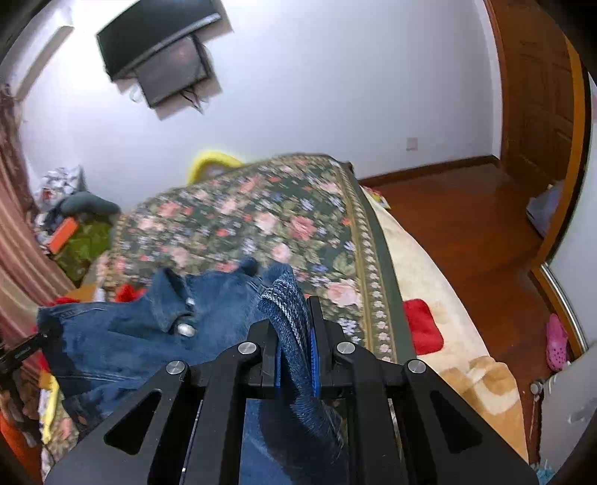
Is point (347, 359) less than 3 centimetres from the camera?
no
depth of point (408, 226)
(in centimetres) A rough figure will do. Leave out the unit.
110
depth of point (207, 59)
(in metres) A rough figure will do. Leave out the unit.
0.85
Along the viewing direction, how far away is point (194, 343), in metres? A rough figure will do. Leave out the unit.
0.20
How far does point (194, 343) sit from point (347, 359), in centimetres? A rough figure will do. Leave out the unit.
19
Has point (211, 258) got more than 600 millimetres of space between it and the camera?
no
